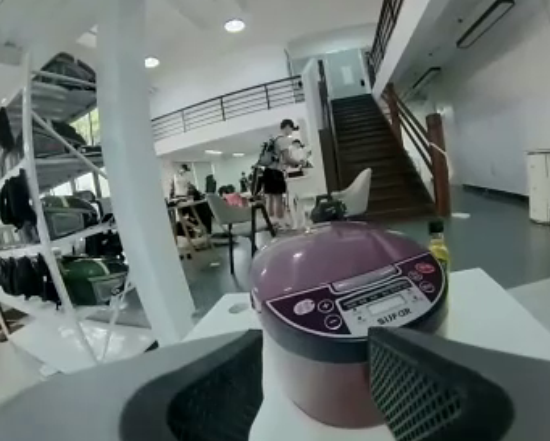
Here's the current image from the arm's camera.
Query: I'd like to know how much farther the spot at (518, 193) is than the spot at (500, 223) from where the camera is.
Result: ~0.4 meters
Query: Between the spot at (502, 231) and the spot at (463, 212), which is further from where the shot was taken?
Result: The spot at (463, 212)
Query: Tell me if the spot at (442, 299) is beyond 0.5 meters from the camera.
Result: No
